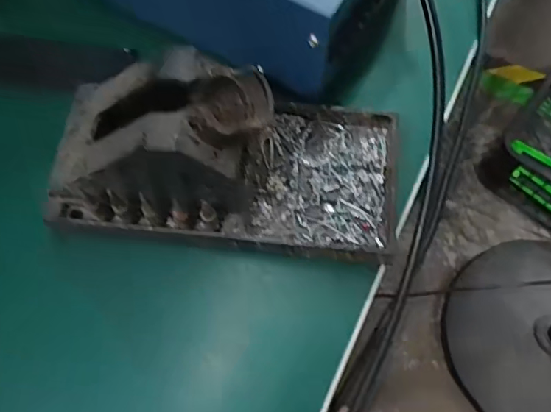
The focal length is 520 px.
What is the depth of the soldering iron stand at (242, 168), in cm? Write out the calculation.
Opposite edges: (63, 131), (396, 177)
Physical span ≈ 14.5 cm
Apparent span = √((396 − 63)² + (177 − 131)²) = 336 px
Distance from the camera = focal length × physical span / apparent span = 520 × 14.5 / 336 = 22.4 cm
